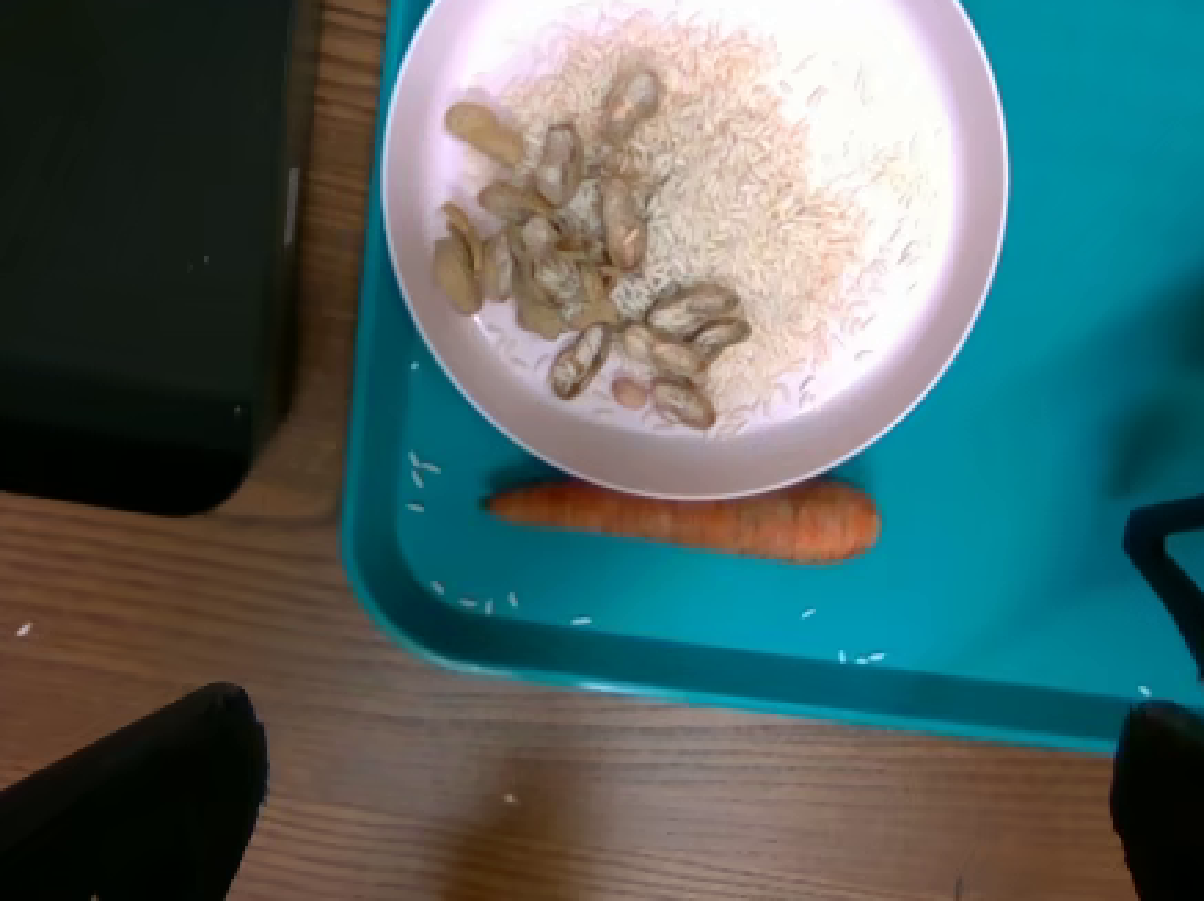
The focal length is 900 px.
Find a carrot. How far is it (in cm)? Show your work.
Location: (808, 524)
Edges: (513, 523), (880, 523)
Apparent span = 880 - 513 = 367 px
True span ~ 12.1 cm
Distance from the camera = focal length * true span / apparent span = 900 * 12.1 / 367 = 29.7 cm
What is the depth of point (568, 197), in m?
0.269
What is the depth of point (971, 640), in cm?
32.8
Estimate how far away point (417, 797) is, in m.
0.334
